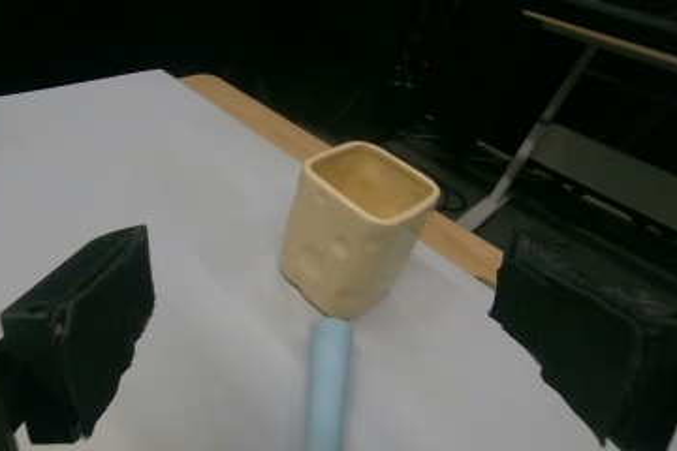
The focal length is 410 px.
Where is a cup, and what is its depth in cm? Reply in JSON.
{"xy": [358, 228], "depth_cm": 26.6}
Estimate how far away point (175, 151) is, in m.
0.47
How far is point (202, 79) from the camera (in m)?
0.67
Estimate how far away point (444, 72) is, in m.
1.74
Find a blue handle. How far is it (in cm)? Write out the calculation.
Position in the image: (328, 382)
Edge pixels: (309, 383), (347, 385)
Span in pixels = √((347 − 309)² + (385 − 383)²) = 38 px
Actual span ≈ 2.4 cm
Depth = focal length × actual span ÷ span in pixels = 410 × 2.4 ÷ 38 = 25.9 cm
